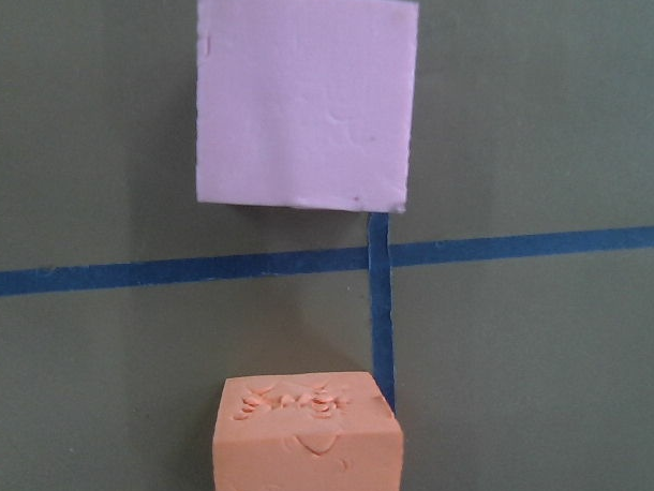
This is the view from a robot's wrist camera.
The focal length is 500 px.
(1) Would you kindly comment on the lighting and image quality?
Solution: Dim lighting, slightly soft and grainy
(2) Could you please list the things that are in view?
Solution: A light purple block, an orange block, and blue tape strips on a grey surface.
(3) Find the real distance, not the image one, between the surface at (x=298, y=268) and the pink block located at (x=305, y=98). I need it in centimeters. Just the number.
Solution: 8.4
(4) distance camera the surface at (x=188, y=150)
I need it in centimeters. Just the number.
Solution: 19.9
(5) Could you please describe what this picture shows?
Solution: A light purple block and an orange block with a dented surface sit on a dull grey surface marked with crossing strips of blue tape.
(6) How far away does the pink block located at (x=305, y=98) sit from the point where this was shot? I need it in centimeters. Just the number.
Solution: 14.5
